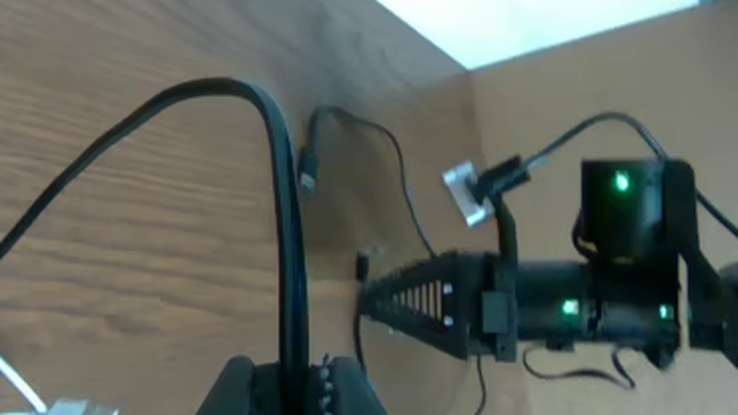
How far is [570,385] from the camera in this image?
3.532 feet

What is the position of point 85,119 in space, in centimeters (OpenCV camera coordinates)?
(-15.7, -4.9, 34.4)

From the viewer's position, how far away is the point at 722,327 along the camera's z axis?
0.410 m

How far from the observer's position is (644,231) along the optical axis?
0.435 meters

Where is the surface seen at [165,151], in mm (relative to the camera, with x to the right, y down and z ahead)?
(-130, -36, 401)

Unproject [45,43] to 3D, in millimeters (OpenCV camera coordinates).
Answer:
(-173, -87, 325)

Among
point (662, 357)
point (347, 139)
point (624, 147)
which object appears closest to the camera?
point (662, 357)

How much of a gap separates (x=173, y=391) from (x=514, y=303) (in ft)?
0.720

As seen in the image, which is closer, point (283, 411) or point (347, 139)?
point (283, 411)

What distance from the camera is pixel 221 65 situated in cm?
47.5

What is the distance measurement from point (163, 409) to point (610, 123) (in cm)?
88.5

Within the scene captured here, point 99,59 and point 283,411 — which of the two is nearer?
point 283,411

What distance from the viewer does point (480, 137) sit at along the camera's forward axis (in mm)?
1138

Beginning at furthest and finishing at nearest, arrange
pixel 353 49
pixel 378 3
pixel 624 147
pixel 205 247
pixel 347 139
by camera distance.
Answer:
pixel 624 147 > pixel 378 3 > pixel 353 49 > pixel 347 139 > pixel 205 247

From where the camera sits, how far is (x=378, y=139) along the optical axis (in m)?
0.728

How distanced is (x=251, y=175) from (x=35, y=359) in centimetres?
22.6

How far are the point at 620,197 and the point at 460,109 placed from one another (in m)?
0.645

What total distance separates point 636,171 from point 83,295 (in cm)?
34.0

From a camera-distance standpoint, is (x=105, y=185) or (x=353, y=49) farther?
(x=353, y=49)

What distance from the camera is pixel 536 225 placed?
1096 mm

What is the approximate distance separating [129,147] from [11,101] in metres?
0.080

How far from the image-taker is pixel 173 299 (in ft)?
1.265

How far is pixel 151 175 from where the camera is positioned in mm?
384
